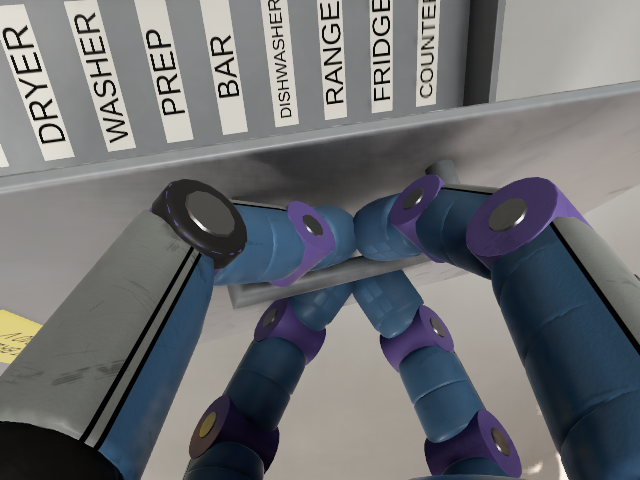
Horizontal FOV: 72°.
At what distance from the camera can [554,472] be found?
3.226 ft

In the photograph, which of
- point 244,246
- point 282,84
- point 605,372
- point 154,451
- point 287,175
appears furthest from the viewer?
point 154,451

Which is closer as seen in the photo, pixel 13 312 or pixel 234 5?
pixel 13 312

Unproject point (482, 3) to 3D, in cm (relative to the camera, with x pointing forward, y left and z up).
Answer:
(43.0, -15.8, 23.0)

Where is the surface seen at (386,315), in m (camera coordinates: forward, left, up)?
(0.162, -0.024, -0.028)

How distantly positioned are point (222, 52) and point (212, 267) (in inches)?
14.08

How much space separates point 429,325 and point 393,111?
1.172 feet

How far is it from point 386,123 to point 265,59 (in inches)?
12.00

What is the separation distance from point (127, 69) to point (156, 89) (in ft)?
0.09

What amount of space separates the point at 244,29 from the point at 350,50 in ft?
0.34

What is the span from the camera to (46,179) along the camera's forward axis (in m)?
0.12

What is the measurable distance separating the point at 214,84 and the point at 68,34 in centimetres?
11.9

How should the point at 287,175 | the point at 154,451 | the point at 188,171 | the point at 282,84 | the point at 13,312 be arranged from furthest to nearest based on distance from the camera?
1. the point at 154,451
2. the point at 282,84
3. the point at 13,312
4. the point at 287,175
5. the point at 188,171

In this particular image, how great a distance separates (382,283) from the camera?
6.43 inches

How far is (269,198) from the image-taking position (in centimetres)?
16.6

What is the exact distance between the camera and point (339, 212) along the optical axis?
15.4 centimetres

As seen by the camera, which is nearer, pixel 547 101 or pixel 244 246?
pixel 244 246

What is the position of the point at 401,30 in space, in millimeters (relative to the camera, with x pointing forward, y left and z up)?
(438, -81, 208)

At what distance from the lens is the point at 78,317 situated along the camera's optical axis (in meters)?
0.07

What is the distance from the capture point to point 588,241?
3.01 inches

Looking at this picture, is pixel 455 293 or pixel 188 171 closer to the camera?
pixel 188 171

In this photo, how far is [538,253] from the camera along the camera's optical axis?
0.260ft

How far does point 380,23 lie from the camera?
0.43 metres
